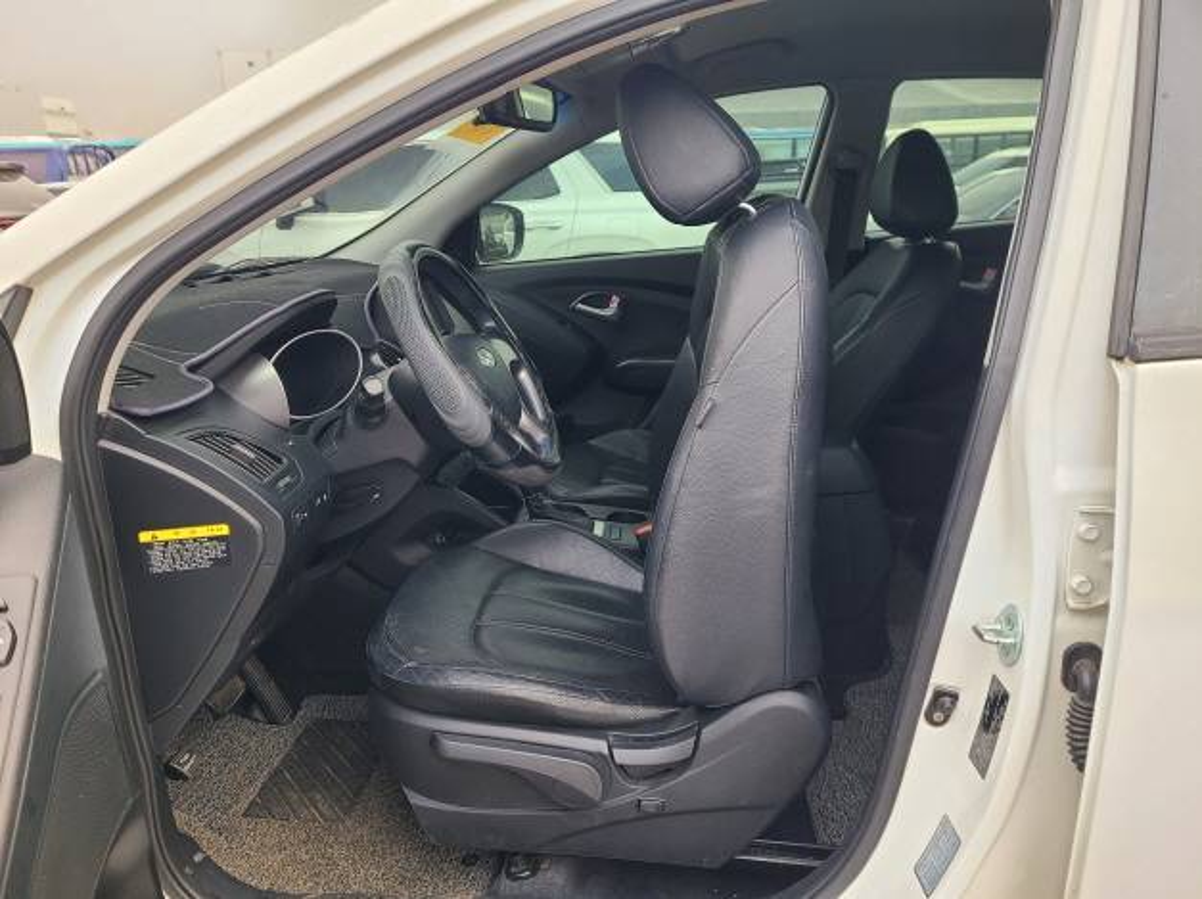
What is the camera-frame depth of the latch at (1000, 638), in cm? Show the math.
Edges: (985, 619), (1011, 666)
Actual span parallel to the image plane ≈ 5.2 cm
Span in the image = sqrt((1011 - 985)^2 + (666 - 619)^2) = 54 px
Focal length ≈ 900 px
Distance = focal length * actual span / span in the image = 900 * 5.2 / 54 = 86.7 cm
